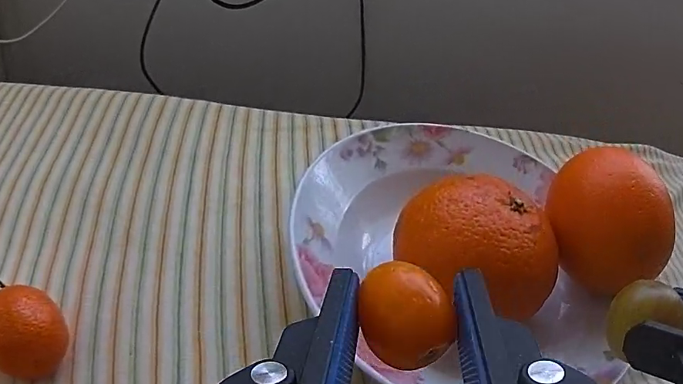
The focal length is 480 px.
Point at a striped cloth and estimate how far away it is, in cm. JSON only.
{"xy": [148, 210], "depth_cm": 20.4}
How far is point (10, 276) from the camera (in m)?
0.15
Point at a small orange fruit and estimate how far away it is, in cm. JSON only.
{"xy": [405, 314], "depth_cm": 10.4}
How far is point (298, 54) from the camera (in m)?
0.47
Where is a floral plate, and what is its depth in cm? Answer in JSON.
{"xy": [349, 196], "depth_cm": 22.7}
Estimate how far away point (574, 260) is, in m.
0.20
